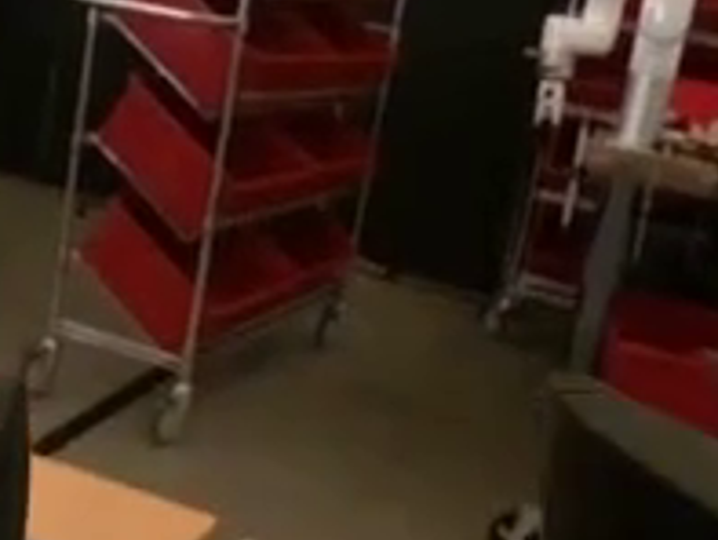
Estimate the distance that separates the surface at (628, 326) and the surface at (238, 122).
roughly 3.9 ft
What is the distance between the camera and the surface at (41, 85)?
Approximately 16.3 ft.
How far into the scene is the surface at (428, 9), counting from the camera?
I'd estimate 14.5 ft.
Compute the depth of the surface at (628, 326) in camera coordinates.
It's about 8.8 ft away.
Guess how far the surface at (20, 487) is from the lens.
I'd estimate 0.3 ft.
